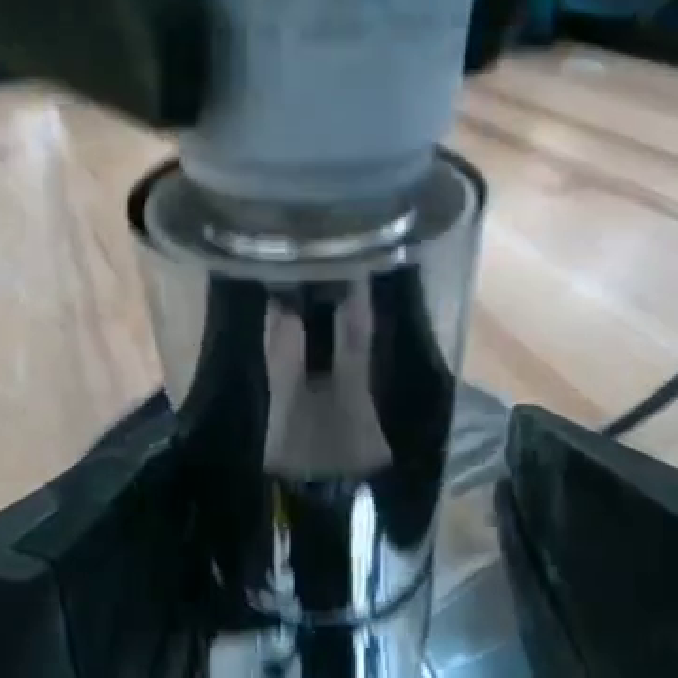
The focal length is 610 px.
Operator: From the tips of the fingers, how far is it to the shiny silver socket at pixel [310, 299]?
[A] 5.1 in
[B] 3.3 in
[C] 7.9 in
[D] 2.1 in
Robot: D
